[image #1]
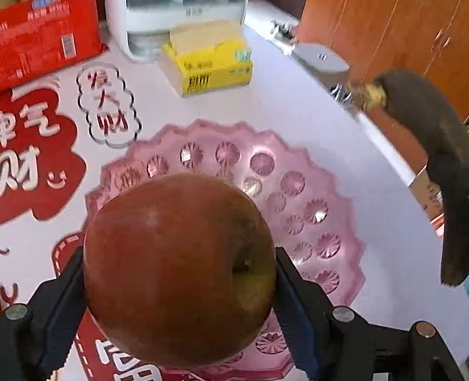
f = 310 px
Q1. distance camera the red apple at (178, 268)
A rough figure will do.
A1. The camera sees the red apple at (178, 268) at a depth of 7 cm.

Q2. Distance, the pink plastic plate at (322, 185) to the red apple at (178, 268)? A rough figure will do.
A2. The pink plastic plate at (322, 185) and the red apple at (178, 268) are 29 cm apart.

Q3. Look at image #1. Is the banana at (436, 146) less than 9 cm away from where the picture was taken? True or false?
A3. False.

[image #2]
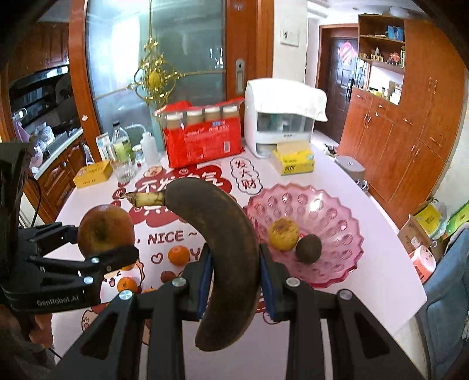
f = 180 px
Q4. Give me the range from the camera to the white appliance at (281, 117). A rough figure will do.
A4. The white appliance at (281, 117) appears at a camera distance of 56 cm.

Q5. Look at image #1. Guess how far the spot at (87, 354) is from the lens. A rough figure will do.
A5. Looking through the camera, the spot at (87, 354) is about 23 cm away.

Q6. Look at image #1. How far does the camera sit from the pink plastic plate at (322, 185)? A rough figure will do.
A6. Measured from the camera, the pink plastic plate at (322, 185) is 34 cm away.

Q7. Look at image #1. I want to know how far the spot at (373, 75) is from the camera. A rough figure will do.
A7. The distance from the camera to the spot at (373, 75) is 168 cm.

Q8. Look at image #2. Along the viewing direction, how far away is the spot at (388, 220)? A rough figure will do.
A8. The spot at (388, 220) lies at roughly 132 cm from the camera.

